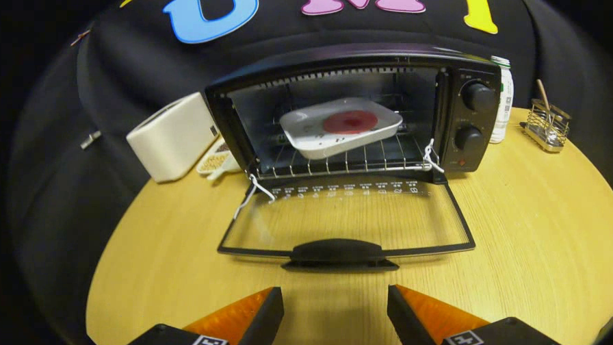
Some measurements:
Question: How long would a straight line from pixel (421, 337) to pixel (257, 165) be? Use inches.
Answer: 10.8

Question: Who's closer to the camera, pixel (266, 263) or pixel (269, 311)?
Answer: pixel (269, 311)

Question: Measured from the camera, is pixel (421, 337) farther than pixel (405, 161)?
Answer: Nope.

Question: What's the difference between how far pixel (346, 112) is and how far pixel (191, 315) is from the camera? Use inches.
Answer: 4.7

